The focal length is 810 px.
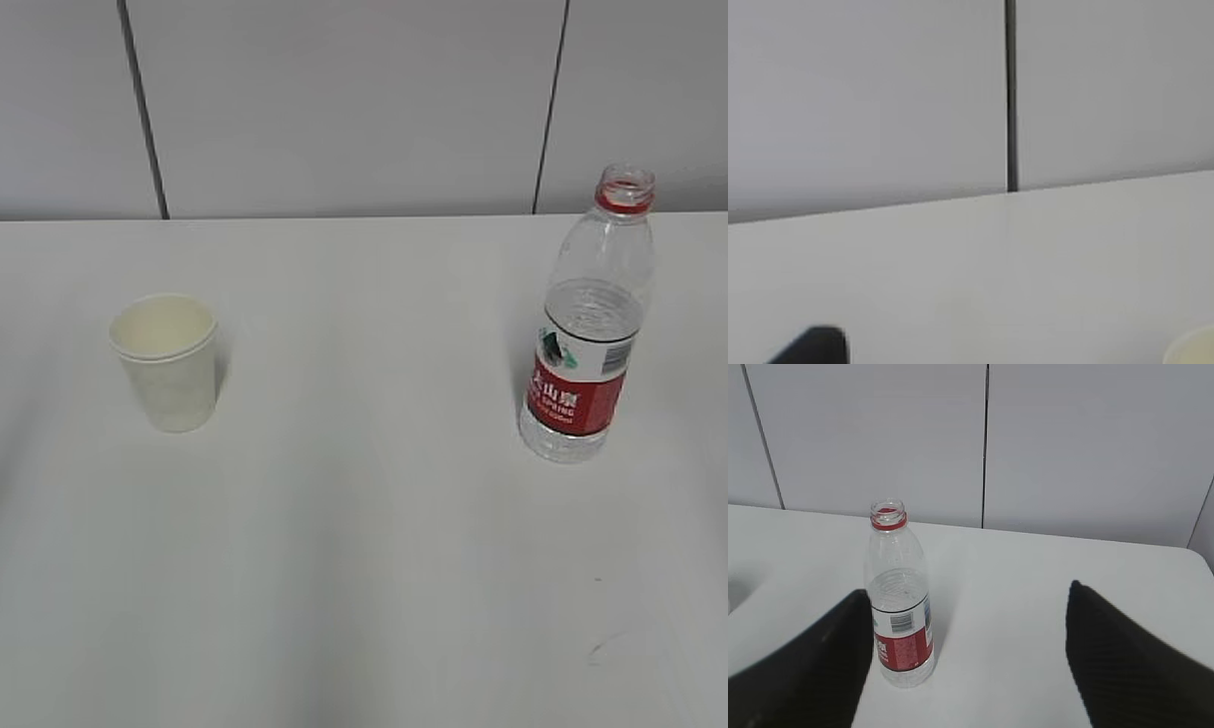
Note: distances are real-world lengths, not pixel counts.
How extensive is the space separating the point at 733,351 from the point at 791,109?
0.551 ft

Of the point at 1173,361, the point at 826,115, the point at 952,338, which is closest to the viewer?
the point at 1173,361

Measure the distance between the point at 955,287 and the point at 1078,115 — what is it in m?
0.16

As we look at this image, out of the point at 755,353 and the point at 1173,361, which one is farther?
the point at 755,353

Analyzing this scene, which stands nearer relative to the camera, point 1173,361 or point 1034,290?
point 1173,361

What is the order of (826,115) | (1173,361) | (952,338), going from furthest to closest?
(826,115)
(952,338)
(1173,361)

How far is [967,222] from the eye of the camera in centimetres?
59.8

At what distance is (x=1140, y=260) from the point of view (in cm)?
55.1

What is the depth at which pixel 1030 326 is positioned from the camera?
50.9 centimetres

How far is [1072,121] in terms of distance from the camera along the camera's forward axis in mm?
605

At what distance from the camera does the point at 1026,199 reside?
24.33 inches

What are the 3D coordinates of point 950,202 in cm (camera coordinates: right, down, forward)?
(-1.5, 1.6, 62.0)

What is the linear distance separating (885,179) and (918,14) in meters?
0.14

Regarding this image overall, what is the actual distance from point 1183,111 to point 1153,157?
0.148ft

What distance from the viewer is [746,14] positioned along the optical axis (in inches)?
21.29

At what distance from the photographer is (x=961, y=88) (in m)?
0.58

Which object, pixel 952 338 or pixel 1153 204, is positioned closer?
pixel 952 338

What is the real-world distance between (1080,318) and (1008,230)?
0.10 metres

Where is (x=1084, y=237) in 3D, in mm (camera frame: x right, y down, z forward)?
(81, 40, 575)

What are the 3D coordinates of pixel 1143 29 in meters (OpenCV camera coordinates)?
(0.123, -0.109, 0.569)

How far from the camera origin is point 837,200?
0.63m

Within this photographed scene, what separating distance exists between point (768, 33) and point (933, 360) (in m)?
0.24

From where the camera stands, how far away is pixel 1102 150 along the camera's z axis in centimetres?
62.2
